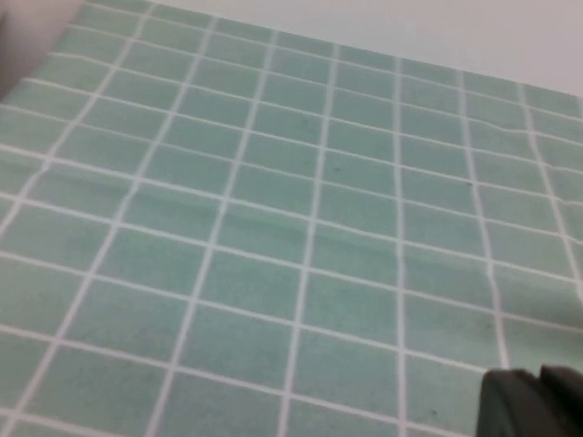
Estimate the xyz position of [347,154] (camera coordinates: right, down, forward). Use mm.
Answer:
(35, -40, 453)

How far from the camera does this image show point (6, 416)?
261 millimetres

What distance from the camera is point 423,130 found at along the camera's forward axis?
49.5 cm

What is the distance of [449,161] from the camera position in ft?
1.539

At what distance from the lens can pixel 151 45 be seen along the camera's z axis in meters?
0.517

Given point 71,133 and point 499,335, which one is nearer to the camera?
point 499,335

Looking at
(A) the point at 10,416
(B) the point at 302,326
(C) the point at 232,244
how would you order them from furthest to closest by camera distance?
(C) the point at 232,244
(B) the point at 302,326
(A) the point at 10,416

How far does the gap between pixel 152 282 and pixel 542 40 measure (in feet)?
1.245

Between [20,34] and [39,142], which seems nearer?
[39,142]

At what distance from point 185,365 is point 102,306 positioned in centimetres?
4.8

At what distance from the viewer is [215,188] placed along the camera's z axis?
0.396 metres

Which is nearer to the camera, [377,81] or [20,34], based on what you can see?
[377,81]

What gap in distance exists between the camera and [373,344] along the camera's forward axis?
1.074 ft

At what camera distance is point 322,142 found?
458 millimetres

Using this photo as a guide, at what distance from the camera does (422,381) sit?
0.315 metres

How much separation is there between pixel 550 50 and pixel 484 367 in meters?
0.323

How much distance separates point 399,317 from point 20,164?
0.214 m

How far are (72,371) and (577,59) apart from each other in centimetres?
45.3

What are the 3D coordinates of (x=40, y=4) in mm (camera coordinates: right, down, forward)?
(-204, -175, 584)

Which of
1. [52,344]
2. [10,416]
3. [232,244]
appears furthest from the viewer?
[232,244]

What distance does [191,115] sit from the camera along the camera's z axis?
453 mm

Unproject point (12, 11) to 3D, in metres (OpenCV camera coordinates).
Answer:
(-0.231, -0.171, 0.591)

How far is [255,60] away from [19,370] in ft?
1.043
